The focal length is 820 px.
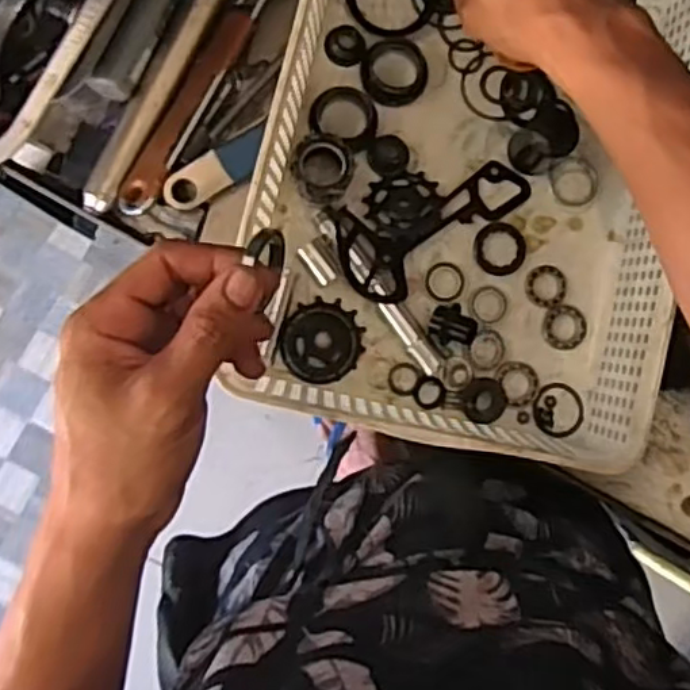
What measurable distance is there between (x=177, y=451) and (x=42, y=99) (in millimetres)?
225

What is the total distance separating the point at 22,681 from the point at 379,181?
32.2 centimetres

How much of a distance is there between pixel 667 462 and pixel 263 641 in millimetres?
312

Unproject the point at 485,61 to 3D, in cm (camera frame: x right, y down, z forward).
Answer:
(9.5, -19.3, 52.5)

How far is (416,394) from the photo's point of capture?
525 mm

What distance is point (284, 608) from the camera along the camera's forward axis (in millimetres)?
405

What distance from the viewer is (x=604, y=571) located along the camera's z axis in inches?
20.98

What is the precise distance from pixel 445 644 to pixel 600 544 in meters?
0.265

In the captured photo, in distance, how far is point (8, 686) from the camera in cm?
36.9

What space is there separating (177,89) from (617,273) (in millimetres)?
315

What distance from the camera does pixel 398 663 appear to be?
36.0 cm

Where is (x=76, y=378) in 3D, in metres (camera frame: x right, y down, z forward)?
(-0.107, 0.010, 0.352)

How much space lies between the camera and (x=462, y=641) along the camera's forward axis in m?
0.373

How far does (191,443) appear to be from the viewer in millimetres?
369

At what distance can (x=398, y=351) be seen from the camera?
0.531 meters

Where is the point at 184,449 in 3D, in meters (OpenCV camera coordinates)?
(-0.065, 0.041, 0.365)

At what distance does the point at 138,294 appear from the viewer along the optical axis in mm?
362
